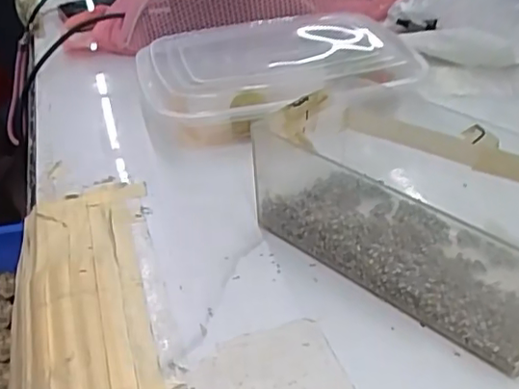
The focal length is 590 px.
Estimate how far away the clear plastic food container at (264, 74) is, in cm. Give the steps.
Edge pixels: (139, 86), (412, 49)
Real size: about 22.4 cm
Size in pixels = sqrt((412 - 139)^2 + (86 - 49)^2) = 275 px
Depth = focal length * real size / size in pixels = 590 * 22.4 / 275 = 48.1 cm
